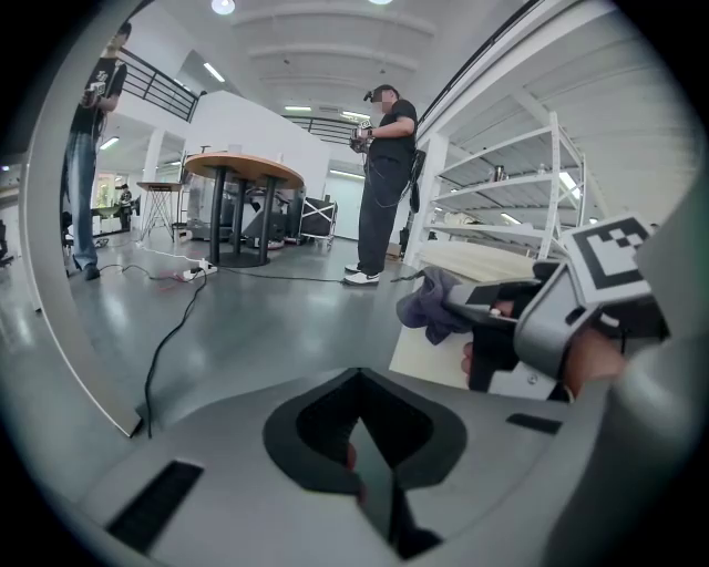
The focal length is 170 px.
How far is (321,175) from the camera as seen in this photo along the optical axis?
3048 mm

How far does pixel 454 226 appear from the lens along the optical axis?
1.729 metres

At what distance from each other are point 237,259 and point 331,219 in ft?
5.369

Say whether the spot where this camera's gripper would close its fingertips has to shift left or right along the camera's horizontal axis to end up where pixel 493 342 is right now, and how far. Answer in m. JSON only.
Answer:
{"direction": "right", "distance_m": 0.105}

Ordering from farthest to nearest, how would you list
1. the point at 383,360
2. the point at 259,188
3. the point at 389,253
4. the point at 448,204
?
the point at 389,253
the point at 448,204
the point at 259,188
the point at 383,360

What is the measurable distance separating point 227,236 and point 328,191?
424.8cm

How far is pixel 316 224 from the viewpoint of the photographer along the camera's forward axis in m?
2.526

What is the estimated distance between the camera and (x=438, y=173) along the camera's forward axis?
2.153 meters

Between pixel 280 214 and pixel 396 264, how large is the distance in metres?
1.833

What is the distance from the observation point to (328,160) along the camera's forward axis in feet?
9.711

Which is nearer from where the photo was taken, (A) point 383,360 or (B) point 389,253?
(A) point 383,360

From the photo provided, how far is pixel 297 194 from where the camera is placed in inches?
93.79

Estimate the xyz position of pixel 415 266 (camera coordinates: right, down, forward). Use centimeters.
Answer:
(101.0, -31.5, 274.0)

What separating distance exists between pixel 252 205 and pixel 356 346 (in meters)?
1.971

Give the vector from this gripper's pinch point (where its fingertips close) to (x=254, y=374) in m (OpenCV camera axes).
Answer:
(-0.281, 0.188, 0.265)

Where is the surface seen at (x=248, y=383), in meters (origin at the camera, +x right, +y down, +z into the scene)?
(-0.273, 0.252, 0.345)

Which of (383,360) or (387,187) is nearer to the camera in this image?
(383,360)

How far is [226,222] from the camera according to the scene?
1775 millimetres

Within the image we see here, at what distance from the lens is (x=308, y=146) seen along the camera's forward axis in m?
2.798

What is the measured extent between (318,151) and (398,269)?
2.964 metres

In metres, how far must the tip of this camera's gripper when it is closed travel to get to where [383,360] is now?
0.499

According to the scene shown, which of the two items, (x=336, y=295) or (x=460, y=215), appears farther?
(x=460, y=215)

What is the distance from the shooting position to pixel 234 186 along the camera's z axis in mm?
1706

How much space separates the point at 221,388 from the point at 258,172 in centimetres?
133.0

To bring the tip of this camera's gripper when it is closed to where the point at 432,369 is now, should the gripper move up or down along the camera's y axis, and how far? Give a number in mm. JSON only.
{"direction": "down", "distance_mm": 94}

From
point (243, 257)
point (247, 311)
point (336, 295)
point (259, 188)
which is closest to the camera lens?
point (247, 311)

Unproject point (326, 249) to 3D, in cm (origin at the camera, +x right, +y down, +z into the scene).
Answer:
(-49.6, -57.8, 268.9)
